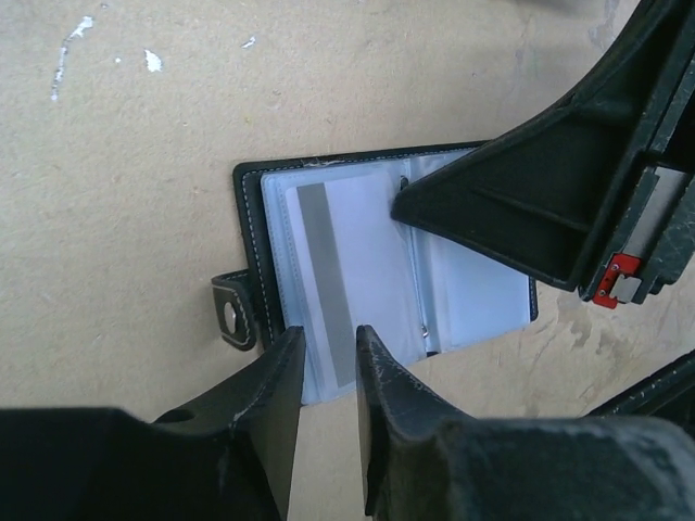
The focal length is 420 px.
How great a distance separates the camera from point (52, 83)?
0.134 m

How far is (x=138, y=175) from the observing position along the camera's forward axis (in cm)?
14.8

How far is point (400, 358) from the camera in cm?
19.7

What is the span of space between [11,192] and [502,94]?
0.732 feet

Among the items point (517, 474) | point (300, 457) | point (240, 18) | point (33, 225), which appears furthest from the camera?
point (300, 457)

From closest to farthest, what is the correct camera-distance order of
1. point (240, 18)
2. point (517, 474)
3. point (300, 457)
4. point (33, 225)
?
point (517, 474) < point (33, 225) < point (240, 18) < point (300, 457)

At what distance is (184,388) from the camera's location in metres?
0.162

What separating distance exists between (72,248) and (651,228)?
189 mm

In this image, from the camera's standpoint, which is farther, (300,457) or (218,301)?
(300,457)

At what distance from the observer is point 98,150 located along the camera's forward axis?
14.2 cm

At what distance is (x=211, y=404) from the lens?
3.09 inches

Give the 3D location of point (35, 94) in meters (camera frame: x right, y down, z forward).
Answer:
(-0.101, -0.054, 0.133)

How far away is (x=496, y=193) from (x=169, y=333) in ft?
0.442

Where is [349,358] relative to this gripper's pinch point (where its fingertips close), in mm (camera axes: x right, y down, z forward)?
(6, 16, 36)

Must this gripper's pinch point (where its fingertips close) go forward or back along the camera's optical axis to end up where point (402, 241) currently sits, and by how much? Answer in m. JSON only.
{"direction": "forward", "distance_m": 0.043}

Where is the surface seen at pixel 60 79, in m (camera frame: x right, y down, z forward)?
(-0.095, -0.060, 0.135)

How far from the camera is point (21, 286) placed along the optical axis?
135 millimetres

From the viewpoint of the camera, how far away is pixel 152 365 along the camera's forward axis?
15.6 centimetres

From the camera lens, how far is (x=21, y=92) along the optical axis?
0.429ft

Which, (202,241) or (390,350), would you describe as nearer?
(202,241)

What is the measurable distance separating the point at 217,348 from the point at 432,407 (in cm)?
11.3

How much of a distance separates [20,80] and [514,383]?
26.9 cm

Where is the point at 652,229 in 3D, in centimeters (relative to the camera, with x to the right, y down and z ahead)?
(9.4, -1.1, 13.1)

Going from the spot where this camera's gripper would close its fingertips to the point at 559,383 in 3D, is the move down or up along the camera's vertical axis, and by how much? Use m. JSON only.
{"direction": "down", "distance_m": 0.054}

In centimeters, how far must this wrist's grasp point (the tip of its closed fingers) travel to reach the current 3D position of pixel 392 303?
5.1

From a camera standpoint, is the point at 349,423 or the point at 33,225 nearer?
the point at 33,225

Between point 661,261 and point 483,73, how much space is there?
13.7 centimetres
